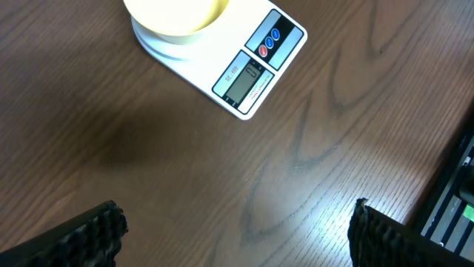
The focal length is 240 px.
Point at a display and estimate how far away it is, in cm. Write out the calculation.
Position in the image: (241, 86)
Edges: (231, 99), (255, 67)
Apparent size = √((255 − 231)² + (99 − 67)²) = 40 px
True size ≈ 5.2 cm
Distance from the camera = focal length × true size / apparent size = 240 × 5.2 / 40 = 31.2 cm
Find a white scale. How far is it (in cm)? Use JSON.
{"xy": [234, 62], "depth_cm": 30.9}
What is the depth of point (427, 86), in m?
0.34
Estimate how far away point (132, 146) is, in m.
0.31
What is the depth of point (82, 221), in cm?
7.5
